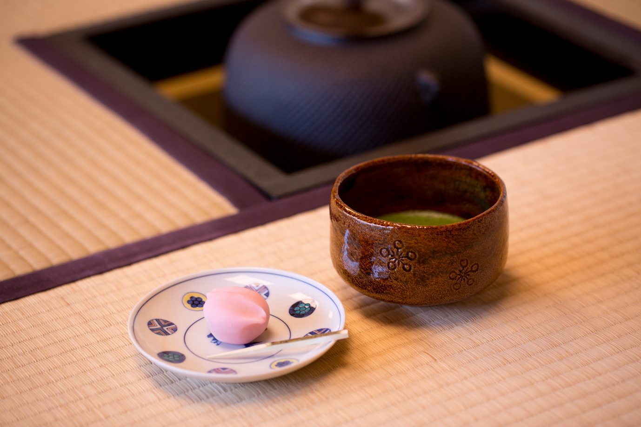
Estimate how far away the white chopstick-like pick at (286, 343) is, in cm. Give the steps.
Edges: (208, 357), (348, 334)
Real size ≈ 9.4 cm
Apparent size = sqrt((348 - 208)^2 + (357 - 334)^2) = 142 px
Focal length ≈ 1700 px
Distance from the camera = focal length * real size / apparent size = 1700 * 9.4 / 142 = 112.5 cm
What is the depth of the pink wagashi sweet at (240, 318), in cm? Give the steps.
Edges: (203, 314), (270, 314)
Real size ≈ 4.4 cm
Apparent size = 270 - 203 = 67 px
Distance from the camera = focal length * real size / apparent size = 1700 * 4.4 / 67 = 111.6 cm
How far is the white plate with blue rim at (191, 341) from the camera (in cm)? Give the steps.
Edges: (128, 321), (345, 321)
Real size ≈ 14.7 cm
Apparent size = 345 - 128 = 217 px
Distance from the camera = focal length * real size / apparent size = 1700 * 14.7 / 217 = 115.2 cm
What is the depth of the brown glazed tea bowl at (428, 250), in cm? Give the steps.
Edges: (330, 229), (508, 229)
Real size ≈ 12.0 cm
Apparent size = 508 - 330 = 178 px
Distance from the camera = focal length * real size / apparent size = 1700 * 12.0 / 178 = 114.6 cm
